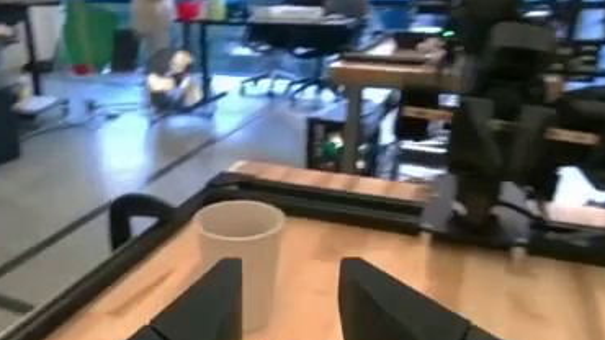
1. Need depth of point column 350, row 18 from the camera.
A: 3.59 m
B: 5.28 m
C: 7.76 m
A
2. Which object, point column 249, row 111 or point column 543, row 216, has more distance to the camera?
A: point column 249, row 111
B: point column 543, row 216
A
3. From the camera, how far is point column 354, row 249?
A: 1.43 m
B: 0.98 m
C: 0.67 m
C
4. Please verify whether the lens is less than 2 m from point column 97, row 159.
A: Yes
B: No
B
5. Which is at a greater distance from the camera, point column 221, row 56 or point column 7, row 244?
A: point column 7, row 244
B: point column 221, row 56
B
